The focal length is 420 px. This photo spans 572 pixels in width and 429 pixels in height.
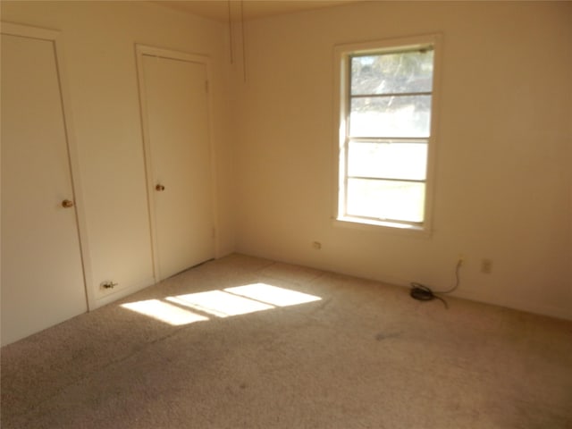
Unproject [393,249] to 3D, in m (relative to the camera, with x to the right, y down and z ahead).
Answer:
(0.96, 0.32, 3.79)

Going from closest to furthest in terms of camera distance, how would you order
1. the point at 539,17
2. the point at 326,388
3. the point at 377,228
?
the point at 326,388 → the point at 539,17 → the point at 377,228

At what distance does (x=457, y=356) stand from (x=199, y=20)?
3.57 meters

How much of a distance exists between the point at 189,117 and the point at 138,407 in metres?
2.65

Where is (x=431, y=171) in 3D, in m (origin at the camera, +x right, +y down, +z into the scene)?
(1.19, -0.35, 3.46)

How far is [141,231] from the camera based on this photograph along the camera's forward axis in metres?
3.73

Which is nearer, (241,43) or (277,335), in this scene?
(277,335)

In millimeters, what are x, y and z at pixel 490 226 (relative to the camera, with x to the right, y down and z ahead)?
(1597, 94, 3318)

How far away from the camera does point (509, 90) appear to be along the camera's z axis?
307 centimetres

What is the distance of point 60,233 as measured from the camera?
10.1ft

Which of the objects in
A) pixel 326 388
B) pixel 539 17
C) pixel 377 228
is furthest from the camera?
pixel 377 228

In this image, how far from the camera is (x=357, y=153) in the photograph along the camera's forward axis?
12.7 feet

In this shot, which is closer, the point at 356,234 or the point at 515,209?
the point at 515,209

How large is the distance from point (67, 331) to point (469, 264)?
3.14 meters

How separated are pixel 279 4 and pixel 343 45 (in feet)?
2.10

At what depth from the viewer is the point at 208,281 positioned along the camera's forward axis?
12.9 feet

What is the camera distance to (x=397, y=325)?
311 centimetres

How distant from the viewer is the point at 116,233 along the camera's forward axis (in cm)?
351

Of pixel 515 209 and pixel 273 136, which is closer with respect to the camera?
pixel 515 209

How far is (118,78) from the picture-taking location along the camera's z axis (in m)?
3.35

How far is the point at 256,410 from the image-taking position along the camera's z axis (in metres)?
2.24

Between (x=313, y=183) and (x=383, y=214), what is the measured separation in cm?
73

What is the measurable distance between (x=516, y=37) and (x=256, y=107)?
231 cm
